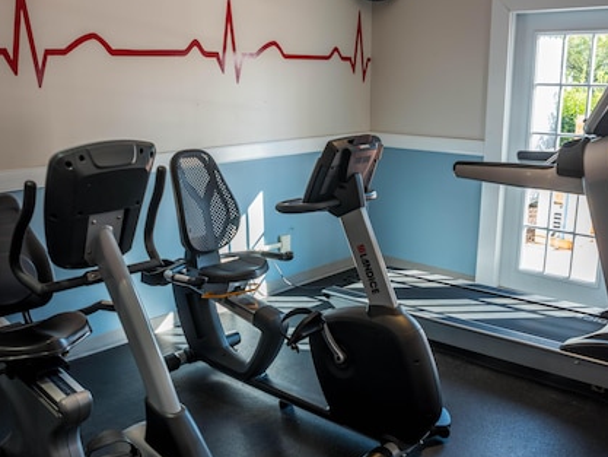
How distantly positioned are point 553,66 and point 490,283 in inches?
61.4

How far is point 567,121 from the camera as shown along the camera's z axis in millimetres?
4244

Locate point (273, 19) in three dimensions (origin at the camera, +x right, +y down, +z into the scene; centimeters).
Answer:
(-21, -143, 444)

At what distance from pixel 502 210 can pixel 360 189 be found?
231 centimetres

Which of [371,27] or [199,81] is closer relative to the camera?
[199,81]

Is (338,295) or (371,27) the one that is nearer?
(338,295)

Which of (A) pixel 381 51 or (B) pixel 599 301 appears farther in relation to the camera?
(A) pixel 381 51

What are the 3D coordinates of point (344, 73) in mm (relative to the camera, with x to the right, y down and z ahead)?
(317, -1199, 5023)

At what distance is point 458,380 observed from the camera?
3416mm

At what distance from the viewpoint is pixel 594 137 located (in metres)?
2.94

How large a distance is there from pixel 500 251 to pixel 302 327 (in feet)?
8.00

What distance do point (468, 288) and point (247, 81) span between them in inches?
80.8

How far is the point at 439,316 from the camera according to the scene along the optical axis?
3.86 m

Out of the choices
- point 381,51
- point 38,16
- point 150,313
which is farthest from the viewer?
point 381,51

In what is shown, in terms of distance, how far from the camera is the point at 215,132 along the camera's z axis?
4198 millimetres

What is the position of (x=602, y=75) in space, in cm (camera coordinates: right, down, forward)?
(187, -96, 406)

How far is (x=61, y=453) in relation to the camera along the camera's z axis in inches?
93.1

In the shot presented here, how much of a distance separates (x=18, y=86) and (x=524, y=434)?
300 centimetres

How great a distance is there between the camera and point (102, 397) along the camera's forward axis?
324cm

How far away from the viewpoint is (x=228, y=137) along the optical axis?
14.1 feet

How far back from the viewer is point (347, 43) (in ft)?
16.4

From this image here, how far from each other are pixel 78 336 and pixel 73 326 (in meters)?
0.05

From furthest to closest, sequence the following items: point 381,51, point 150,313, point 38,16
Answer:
point 381,51
point 150,313
point 38,16
